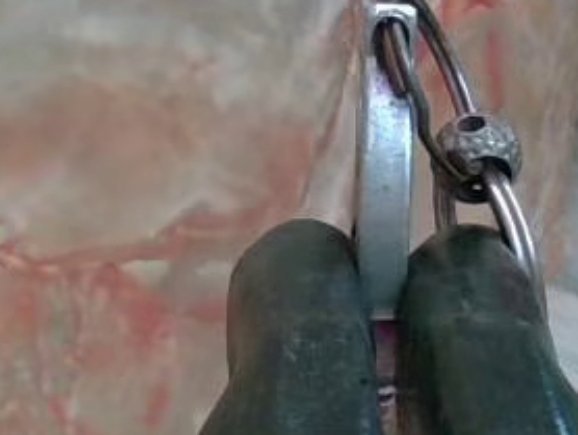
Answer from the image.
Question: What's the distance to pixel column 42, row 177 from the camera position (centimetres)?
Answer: Roughly 34.5 centimetres from the viewpoint.

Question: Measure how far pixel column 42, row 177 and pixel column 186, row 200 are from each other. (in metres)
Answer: Roughly 0.085 metres.

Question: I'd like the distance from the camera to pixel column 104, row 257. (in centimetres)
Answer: Around 38.6 centimetres.

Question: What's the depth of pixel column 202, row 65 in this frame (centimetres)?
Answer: Approximately 39.3 centimetres.

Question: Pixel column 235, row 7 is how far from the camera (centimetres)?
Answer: 39.6 centimetres or so.

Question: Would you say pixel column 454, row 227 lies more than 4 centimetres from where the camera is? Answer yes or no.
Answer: Yes.

